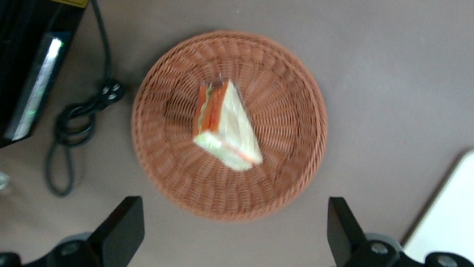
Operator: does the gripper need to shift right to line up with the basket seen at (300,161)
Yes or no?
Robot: yes
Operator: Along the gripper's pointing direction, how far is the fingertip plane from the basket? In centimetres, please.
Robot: 32.4 cm
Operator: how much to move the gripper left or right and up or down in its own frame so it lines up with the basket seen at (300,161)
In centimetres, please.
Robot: right 7.5 cm, down 9.8 cm
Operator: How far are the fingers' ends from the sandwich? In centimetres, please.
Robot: 24.3 cm
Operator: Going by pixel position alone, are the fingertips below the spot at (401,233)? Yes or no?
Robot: no
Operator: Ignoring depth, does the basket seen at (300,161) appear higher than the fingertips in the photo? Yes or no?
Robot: yes
